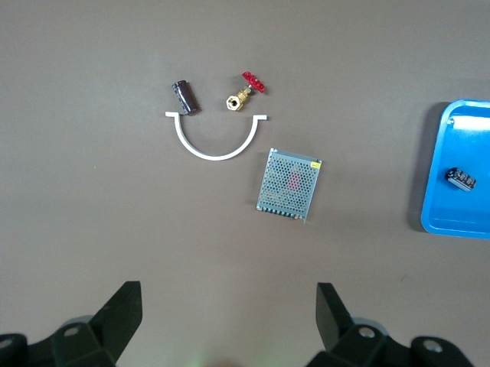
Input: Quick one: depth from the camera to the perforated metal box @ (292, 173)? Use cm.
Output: 58 cm
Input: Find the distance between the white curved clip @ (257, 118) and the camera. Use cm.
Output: 58 cm
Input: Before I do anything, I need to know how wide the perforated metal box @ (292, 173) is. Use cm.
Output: 10 cm
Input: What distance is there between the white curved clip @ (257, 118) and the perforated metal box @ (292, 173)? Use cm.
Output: 13 cm
